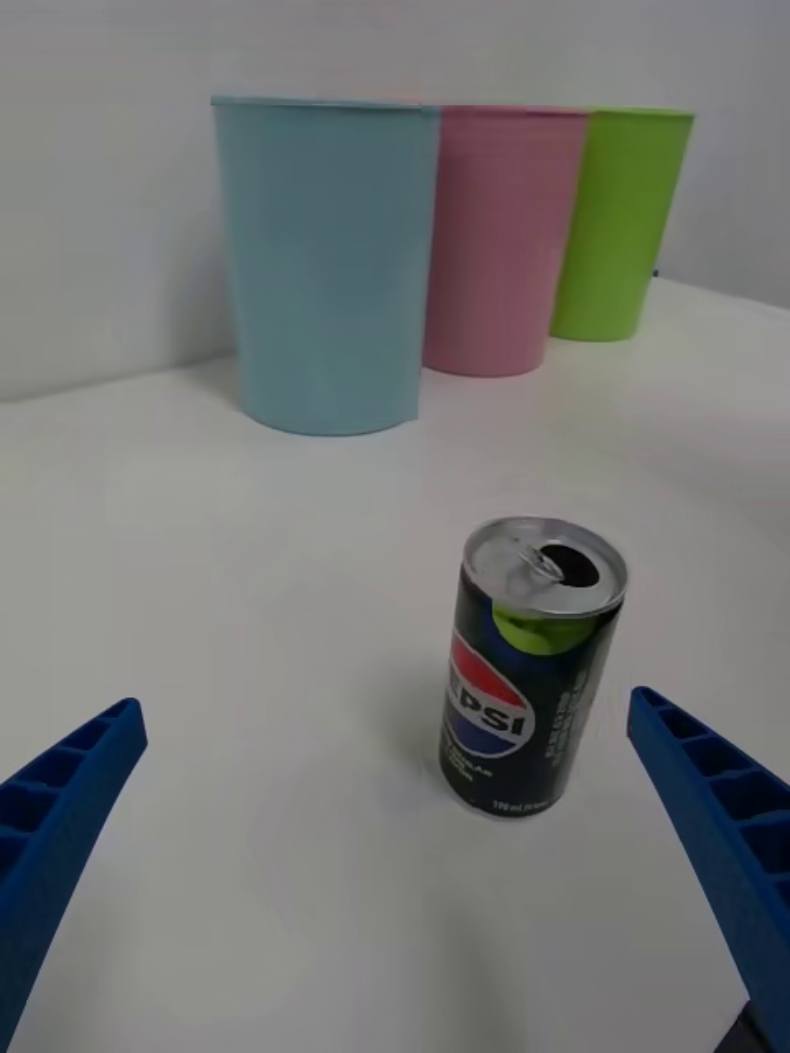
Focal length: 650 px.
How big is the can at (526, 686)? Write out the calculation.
Physical size ≈ 11.0 cm
Edge pixels: (507, 816), (552, 518)
Apparent size = √((552 - 507)² + (816 - 518)²) = 301 px
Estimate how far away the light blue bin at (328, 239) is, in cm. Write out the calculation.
Physical size ≈ 21.8 cm
Edge pixels: (310, 433), (326, 103)
Apparent size = √((326 - 310)² + (433 - 103)²) = 330 px
Distance from the camera = focal length × physical size / apparent size = 650 × 21.8 / 330 = 42.9 cm
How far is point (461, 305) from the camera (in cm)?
58.8
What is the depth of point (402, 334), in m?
0.49
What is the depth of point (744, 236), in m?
1.11
